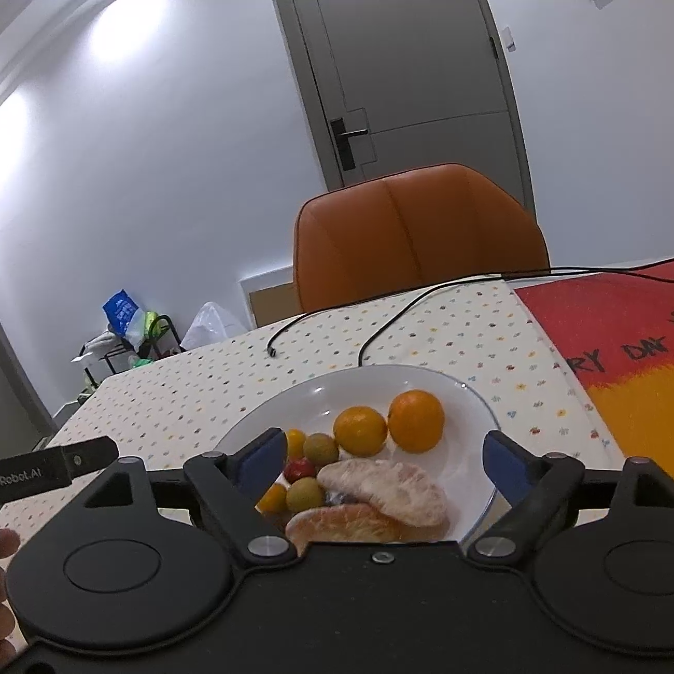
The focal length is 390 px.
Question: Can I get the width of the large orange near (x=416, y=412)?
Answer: 1.5 inches.

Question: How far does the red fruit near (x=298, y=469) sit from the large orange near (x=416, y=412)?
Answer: 3.5 inches.

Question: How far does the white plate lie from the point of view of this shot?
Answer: 12.1 inches.

